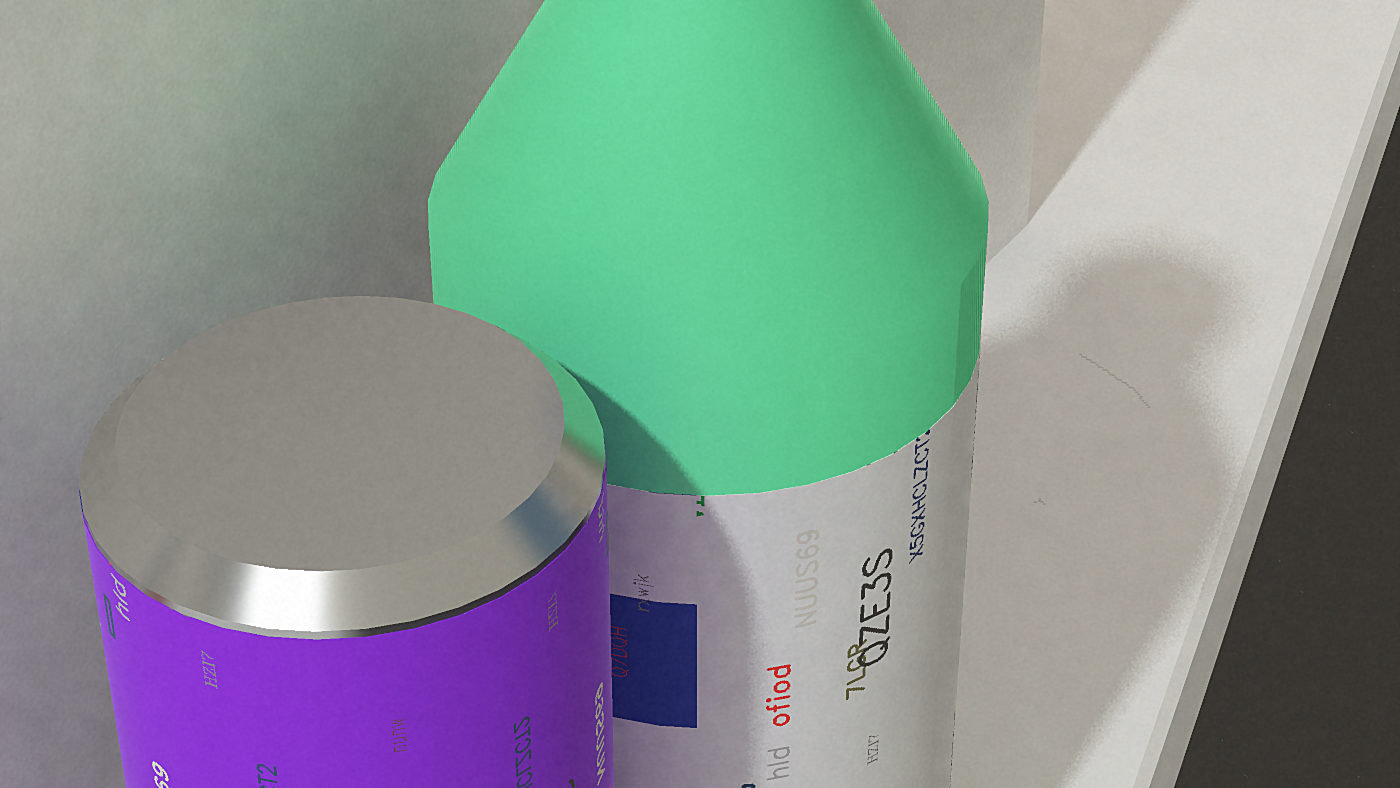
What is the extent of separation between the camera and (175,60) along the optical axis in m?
0.34

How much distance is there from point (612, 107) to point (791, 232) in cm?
2.4

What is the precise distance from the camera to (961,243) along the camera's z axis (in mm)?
345

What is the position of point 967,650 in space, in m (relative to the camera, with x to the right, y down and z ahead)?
(0.042, 0.040, 0.479)

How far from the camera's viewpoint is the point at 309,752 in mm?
297

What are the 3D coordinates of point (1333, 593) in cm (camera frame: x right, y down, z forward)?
(34.4, 10.8, 165.4)

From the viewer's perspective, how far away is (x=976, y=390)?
0.36 metres

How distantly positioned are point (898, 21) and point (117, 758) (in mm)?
189

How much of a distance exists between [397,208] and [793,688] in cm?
8.3

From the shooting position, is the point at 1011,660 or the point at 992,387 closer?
the point at 1011,660

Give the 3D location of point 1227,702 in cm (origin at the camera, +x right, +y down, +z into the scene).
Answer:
(27.5, 16.1, 158.6)

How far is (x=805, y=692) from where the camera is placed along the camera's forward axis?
362 mm

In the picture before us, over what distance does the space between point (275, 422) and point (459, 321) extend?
2.5 cm

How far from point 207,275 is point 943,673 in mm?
104

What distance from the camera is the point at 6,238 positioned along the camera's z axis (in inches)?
12.99

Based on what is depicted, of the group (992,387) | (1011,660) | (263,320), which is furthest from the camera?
(992,387)

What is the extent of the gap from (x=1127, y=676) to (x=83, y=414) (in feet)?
0.62

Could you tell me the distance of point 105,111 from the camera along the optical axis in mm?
337

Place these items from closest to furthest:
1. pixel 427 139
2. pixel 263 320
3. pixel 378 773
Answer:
pixel 378 773, pixel 263 320, pixel 427 139

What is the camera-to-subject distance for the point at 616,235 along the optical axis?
330 millimetres

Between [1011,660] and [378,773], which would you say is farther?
[1011,660]

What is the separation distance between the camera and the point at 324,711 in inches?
11.56
